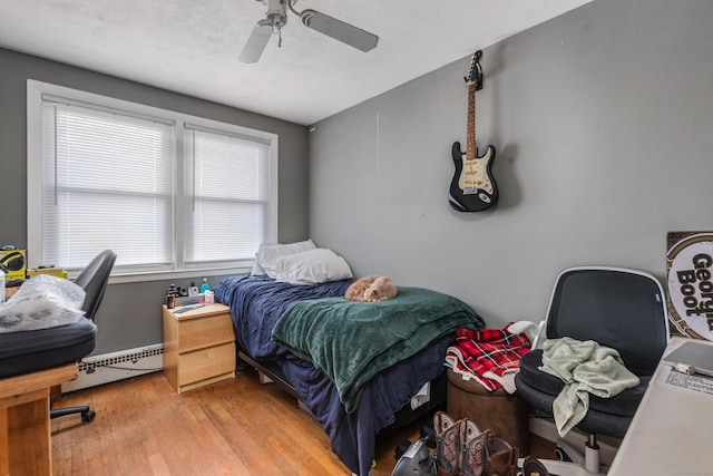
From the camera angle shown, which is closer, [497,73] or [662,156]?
[662,156]

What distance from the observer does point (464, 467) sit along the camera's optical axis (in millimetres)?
1345

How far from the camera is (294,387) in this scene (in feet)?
6.39

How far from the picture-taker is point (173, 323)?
249cm

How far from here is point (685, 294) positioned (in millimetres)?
1433

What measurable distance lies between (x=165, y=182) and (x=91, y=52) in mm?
1020

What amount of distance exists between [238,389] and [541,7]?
3206mm

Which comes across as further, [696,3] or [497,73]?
[497,73]

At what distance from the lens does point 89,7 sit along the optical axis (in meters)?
1.79

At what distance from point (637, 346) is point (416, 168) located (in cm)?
176

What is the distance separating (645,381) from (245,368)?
8.94ft

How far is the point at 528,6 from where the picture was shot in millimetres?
1763

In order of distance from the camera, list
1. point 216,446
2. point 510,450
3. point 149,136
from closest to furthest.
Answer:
point 510,450
point 216,446
point 149,136

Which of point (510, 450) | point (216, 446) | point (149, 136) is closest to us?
point (510, 450)

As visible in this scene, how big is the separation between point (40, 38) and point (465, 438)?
3399mm

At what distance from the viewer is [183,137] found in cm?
293

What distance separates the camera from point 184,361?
241 cm

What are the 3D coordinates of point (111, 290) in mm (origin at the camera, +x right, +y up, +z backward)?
(-1983, -425, -2598)

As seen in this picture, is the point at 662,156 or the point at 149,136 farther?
the point at 149,136

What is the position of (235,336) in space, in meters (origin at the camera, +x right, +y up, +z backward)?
(-1.00, -0.81, -2.66)

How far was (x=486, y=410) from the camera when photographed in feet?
5.30

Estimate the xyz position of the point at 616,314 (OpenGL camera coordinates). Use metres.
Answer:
(1.29, -0.38, -1.59)

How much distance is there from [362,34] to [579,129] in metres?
1.30
